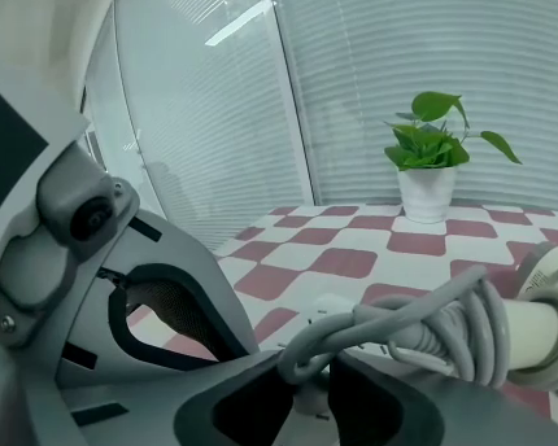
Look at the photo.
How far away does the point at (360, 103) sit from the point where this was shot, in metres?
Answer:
around 0.419 metres
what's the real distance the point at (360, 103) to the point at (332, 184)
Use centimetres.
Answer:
around 22.8 centimetres
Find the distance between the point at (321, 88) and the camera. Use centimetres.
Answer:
around 45.6 centimetres
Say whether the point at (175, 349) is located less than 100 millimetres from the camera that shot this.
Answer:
no
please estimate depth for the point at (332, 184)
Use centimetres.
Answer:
around 55.0 centimetres
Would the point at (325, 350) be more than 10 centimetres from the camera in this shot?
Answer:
no
